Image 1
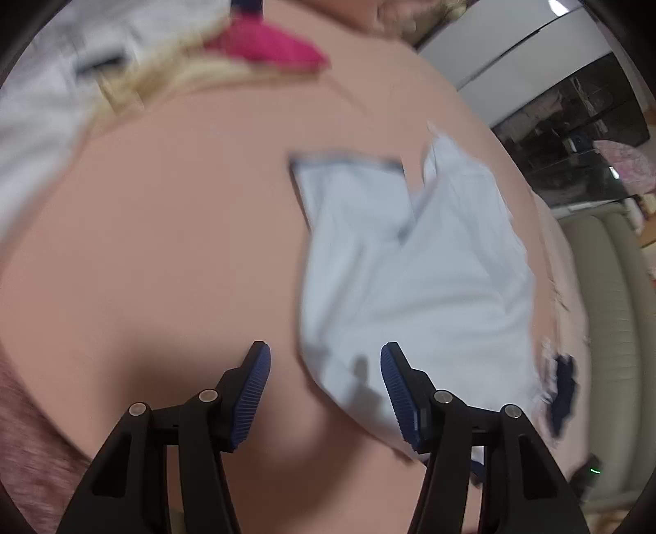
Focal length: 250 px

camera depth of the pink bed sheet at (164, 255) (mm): 138
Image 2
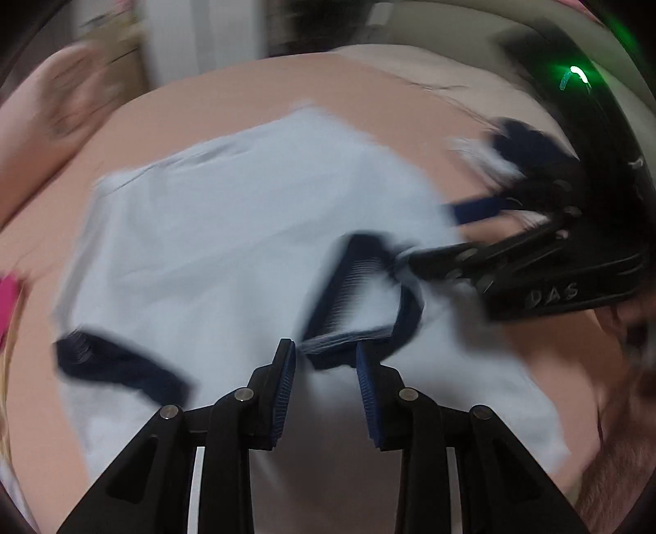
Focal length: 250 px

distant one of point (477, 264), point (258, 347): point (258, 347)
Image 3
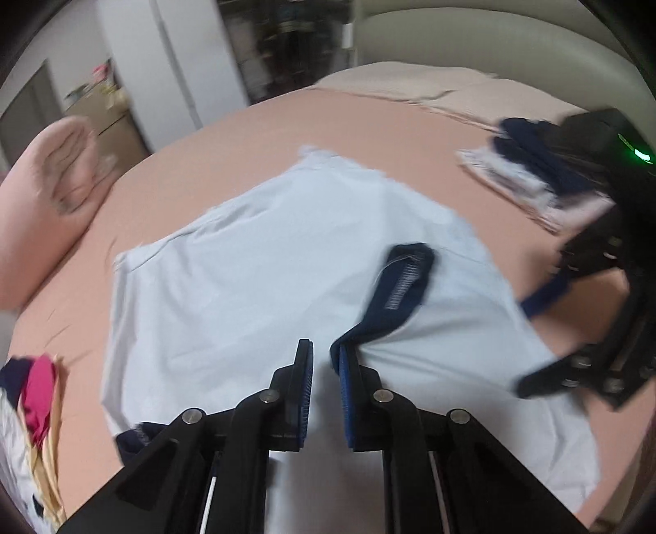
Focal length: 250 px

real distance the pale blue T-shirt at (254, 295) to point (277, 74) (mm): 1890
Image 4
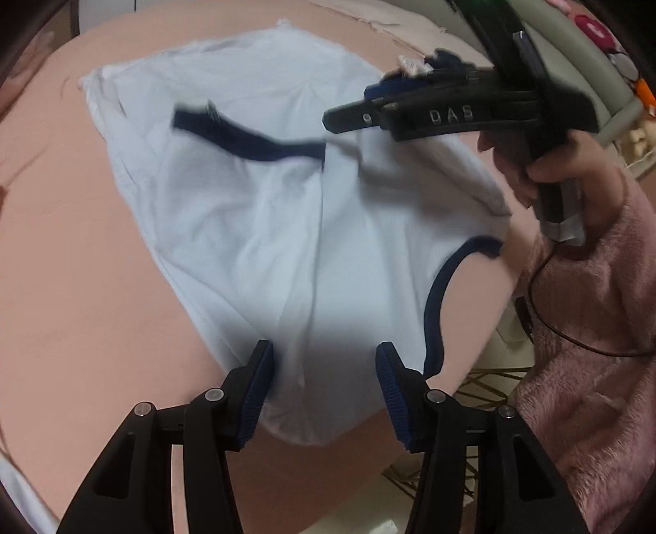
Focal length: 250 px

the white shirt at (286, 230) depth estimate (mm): 151
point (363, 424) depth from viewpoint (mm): 131
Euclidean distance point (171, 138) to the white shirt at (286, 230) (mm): 123
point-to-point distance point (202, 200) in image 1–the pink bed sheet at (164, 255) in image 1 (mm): 50
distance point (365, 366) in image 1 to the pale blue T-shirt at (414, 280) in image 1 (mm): 97
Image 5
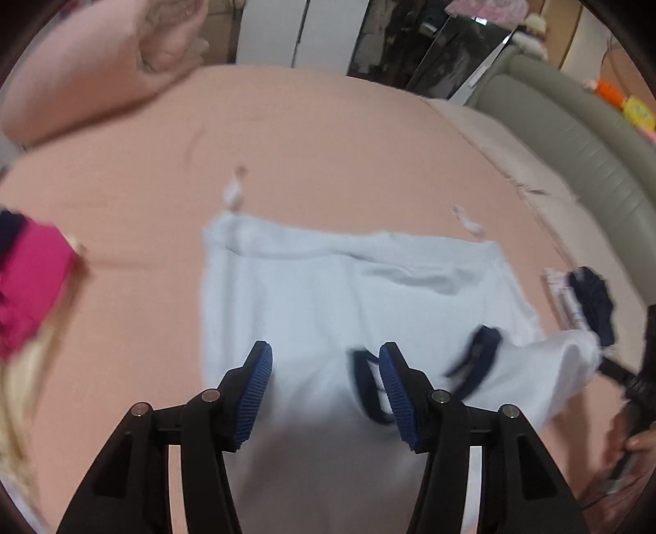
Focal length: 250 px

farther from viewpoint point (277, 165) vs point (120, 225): point (277, 165)
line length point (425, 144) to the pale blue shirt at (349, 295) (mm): 448
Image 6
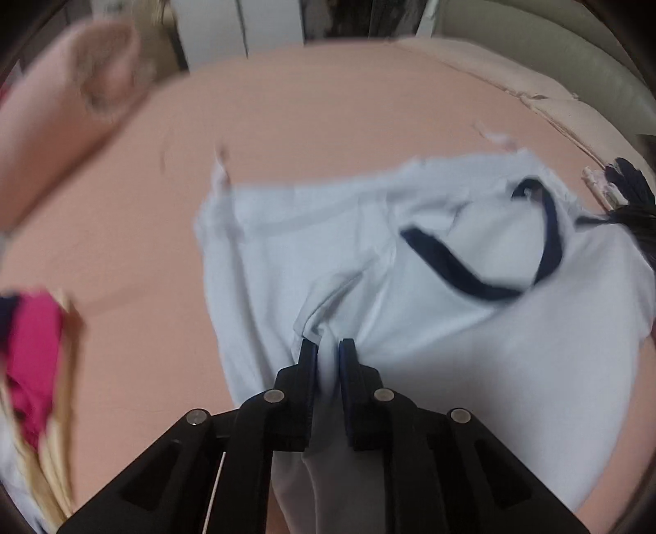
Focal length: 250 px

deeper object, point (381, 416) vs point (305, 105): point (305, 105)
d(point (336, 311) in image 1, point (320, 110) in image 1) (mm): 247
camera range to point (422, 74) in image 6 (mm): 382
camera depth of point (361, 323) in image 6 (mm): 136
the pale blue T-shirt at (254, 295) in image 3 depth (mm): 217
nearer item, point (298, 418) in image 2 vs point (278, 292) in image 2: point (298, 418) in image 2
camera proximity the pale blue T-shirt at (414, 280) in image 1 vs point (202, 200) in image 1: point (202, 200) in image 1
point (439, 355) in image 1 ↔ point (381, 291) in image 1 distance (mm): 88
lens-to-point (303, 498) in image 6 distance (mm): 97
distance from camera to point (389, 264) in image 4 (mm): 159
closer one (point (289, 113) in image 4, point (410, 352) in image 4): point (410, 352) in image 4
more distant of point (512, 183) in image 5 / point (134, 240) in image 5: point (512, 183) in image 5
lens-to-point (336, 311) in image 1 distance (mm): 179
